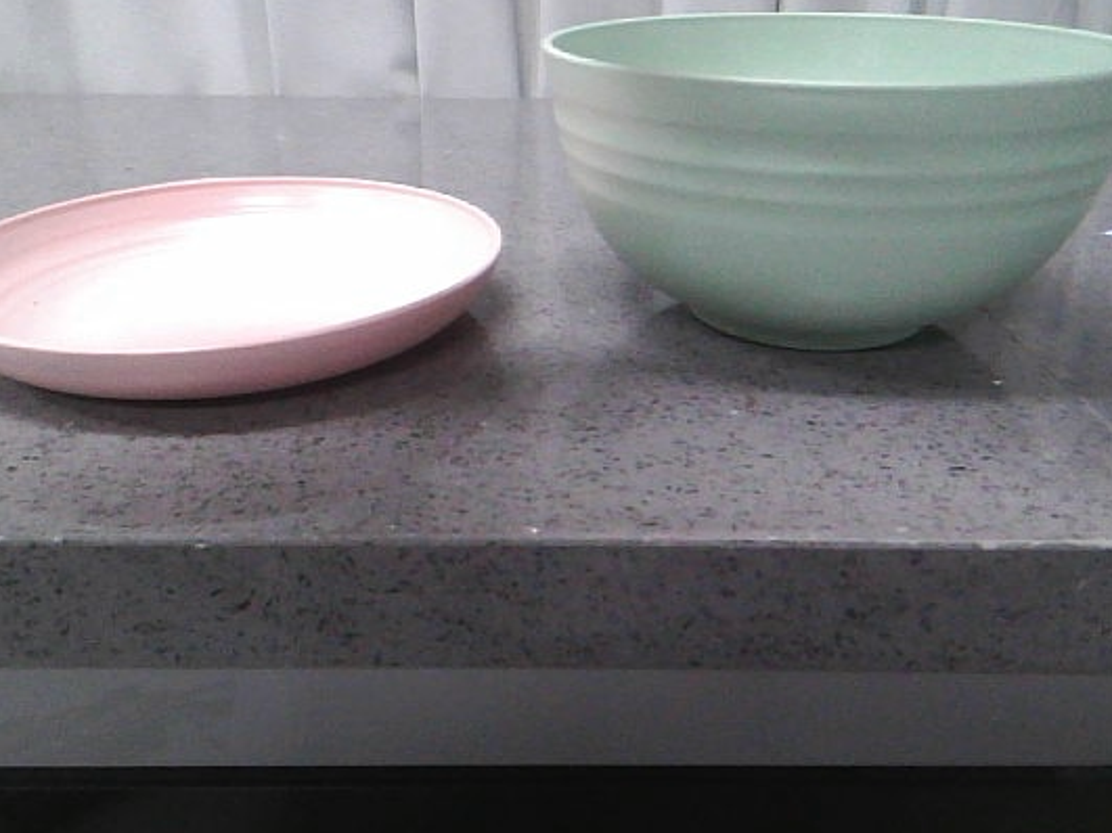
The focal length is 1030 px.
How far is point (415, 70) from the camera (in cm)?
83.1
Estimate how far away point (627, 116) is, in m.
0.300
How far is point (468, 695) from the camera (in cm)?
29.2
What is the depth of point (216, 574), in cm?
25.4
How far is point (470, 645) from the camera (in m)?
0.262
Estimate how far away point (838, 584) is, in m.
0.254
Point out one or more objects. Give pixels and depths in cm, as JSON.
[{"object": "pink plate", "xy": [74, 298], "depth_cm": 39.4}, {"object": "green ribbed bowl", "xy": [796, 181], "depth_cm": 28.1}]
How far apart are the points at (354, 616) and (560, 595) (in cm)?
5.2
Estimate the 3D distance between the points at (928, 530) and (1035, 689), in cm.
7.9
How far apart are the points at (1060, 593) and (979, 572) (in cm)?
2.2
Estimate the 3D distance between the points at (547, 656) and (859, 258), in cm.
14.0
